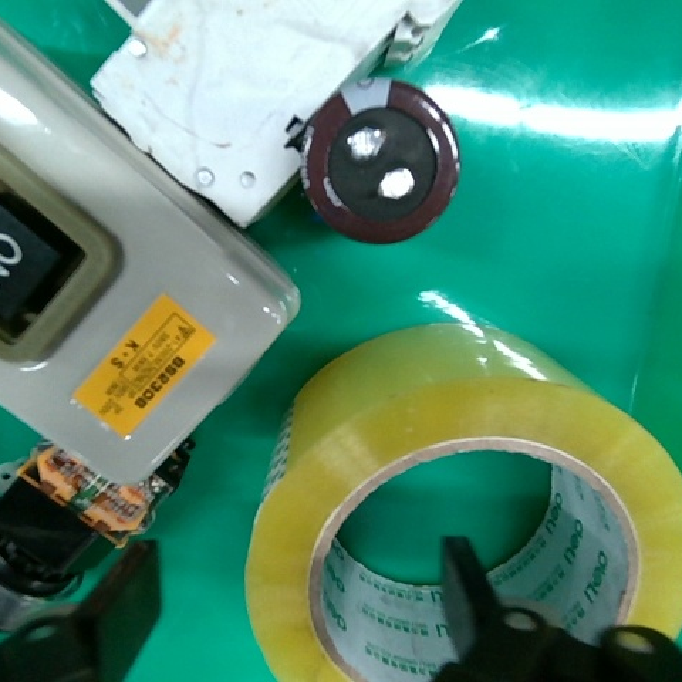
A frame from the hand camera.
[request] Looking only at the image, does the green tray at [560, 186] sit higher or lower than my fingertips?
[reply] higher
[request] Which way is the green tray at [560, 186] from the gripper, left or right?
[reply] right
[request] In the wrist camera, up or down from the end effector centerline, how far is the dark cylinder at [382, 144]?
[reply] 0.105 meters up
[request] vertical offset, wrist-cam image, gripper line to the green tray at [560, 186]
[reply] 0.108 meters up
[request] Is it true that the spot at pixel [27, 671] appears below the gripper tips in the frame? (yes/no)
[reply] yes
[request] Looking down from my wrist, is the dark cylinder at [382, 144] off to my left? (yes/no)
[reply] no
